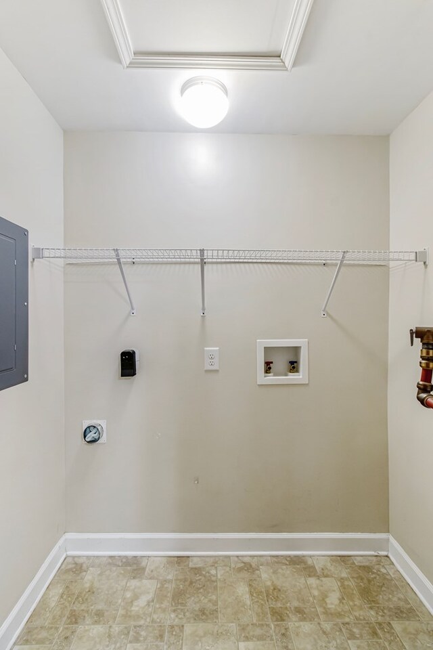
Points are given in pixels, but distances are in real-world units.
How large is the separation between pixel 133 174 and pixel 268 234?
84cm

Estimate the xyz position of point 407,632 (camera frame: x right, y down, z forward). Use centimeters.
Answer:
(82, 131, 125)

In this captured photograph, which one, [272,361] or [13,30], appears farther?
[272,361]

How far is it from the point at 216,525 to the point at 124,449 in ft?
2.24

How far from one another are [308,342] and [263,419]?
510 millimetres

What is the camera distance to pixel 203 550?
5.42 feet

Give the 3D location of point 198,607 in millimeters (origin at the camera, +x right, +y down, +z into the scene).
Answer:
(-82, 1298, 1344)

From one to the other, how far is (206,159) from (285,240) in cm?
65

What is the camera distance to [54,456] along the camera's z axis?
1565 mm

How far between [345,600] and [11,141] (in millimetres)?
2575

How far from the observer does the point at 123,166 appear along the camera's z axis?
166cm

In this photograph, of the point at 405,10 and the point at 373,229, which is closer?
the point at 405,10

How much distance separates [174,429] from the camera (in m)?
1.67

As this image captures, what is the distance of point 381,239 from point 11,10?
189cm

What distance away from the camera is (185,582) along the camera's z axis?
1.48 m

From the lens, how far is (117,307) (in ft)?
5.47

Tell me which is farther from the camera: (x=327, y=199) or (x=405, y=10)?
(x=327, y=199)

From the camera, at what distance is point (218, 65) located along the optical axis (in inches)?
48.3

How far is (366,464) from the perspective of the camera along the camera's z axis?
1688mm

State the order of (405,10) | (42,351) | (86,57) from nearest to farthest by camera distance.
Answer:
1. (405,10)
2. (86,57)
3. (42,351)

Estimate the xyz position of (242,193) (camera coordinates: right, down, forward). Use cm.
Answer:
(15, -75, 167)

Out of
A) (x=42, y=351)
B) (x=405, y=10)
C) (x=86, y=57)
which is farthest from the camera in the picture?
(x=42, y=351)

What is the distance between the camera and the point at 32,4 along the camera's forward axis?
1.00m
